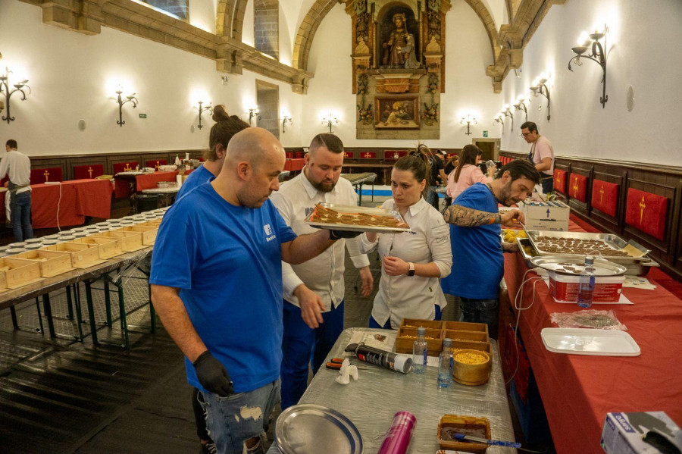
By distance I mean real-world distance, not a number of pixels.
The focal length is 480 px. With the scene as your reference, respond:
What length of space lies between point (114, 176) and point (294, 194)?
8.86m

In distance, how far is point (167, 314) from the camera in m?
1.57

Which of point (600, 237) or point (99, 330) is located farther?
point (99, 330)

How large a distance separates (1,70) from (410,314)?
868cm

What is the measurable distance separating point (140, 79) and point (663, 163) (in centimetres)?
1098

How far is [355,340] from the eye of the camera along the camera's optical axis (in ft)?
7.55

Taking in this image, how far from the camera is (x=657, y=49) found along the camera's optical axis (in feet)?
12.1

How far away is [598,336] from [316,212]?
1.23 metres

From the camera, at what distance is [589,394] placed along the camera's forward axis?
1479mm

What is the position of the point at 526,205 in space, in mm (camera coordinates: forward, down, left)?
(3852, -172, -1498)

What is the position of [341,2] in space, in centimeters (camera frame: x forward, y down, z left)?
(1980, -932, -2)

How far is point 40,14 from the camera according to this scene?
8.62m

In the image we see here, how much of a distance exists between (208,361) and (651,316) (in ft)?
6.17

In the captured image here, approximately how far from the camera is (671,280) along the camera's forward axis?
9.95 ft

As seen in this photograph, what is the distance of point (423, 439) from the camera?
1.53m

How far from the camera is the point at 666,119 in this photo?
3.52 meters

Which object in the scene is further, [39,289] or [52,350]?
[52,350]

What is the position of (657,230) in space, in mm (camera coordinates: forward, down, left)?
(3363, 21, -2234)

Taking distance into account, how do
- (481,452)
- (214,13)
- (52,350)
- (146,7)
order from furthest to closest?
(214,13) > (146,7) > (52,350) > (481,452)

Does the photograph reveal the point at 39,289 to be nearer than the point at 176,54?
Yes

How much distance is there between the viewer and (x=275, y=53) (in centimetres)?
1853

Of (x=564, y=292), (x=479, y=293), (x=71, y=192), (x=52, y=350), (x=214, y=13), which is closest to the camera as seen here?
(x=564, y=292)

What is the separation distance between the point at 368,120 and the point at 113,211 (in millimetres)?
12447
